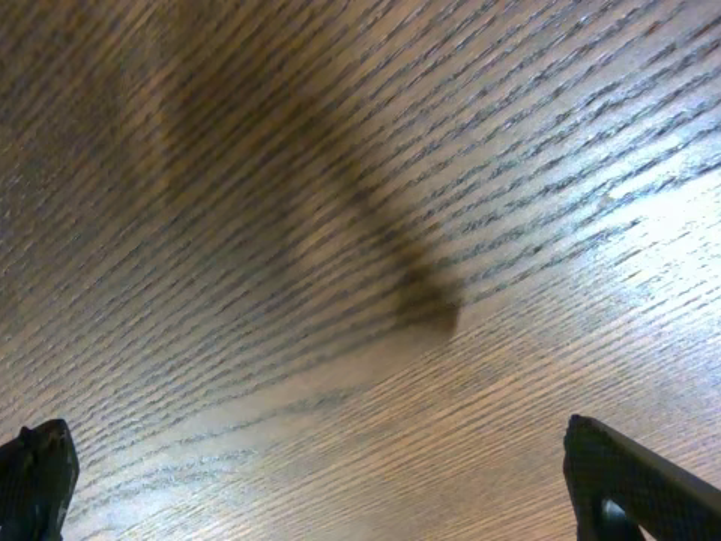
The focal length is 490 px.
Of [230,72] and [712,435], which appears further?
[712,435]

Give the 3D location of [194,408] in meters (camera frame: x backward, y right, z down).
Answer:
(-0.129, -0.046, 0.038)

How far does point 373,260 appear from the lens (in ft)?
0.36

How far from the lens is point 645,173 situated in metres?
0.10

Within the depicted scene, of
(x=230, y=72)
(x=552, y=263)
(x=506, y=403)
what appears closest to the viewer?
(x=230, y=72)

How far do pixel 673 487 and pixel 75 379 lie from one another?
0.424ft

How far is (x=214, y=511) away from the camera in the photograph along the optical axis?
0.15 m

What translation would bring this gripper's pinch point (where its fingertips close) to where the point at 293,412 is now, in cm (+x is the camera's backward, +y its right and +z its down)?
(-3.7, -0.8, 0.4)

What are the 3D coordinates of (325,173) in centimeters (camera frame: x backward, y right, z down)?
(-9.8, -0.7, -2.0)

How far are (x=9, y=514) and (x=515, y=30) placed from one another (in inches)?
4.69

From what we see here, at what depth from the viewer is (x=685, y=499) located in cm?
6.9

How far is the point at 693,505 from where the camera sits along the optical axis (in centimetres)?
6.8

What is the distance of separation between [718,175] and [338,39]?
0.08 m

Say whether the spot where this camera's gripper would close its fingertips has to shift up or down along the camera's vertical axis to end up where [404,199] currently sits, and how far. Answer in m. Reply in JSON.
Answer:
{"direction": "up", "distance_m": 0.049}

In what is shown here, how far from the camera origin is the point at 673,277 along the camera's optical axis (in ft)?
0.38

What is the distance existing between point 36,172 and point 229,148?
41 millimetres

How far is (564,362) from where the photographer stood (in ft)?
0.41

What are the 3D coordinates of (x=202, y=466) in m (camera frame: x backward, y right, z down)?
(-0.141, -0.047, 0.059)

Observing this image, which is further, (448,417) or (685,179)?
(448,417)

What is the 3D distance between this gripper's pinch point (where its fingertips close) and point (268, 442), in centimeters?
4.8

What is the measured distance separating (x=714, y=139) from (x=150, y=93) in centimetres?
10.7

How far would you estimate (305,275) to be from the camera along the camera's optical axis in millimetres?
110

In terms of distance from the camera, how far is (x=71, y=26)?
8.1 centimetres

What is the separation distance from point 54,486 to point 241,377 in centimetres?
4.9

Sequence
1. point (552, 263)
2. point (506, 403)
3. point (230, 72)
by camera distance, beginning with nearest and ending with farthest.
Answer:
point (230, 72) < point (552, 263) < point (506, 403)

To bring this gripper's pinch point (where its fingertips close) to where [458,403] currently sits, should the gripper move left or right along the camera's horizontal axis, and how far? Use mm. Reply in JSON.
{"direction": "right", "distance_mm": 36}

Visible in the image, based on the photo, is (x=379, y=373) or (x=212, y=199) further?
(x=379, y=373)
